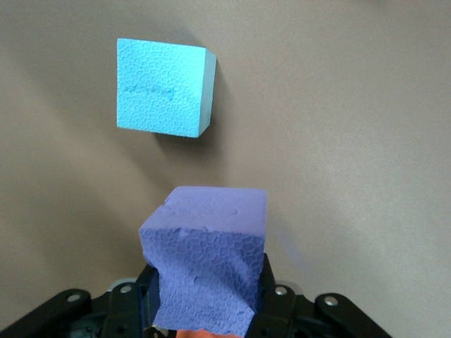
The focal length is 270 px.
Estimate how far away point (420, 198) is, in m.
0.254
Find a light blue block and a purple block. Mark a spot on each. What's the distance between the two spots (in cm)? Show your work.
Light blue block: at (163, 86), depth: about 18.3 cm
Purple block: at (207, 260), depth: about 12.6 cm
Offset in the image plane: about 10.4 cm
Depth offset = 18.3 - 12.6 = 5.7 cm
Total distance = sqrt(offset in the image plane^2 + depth offset^2) = sqrt(10.4^2 + 5.7^2) = 11.9 cm
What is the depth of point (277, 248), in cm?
28.2
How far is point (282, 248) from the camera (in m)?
0.281
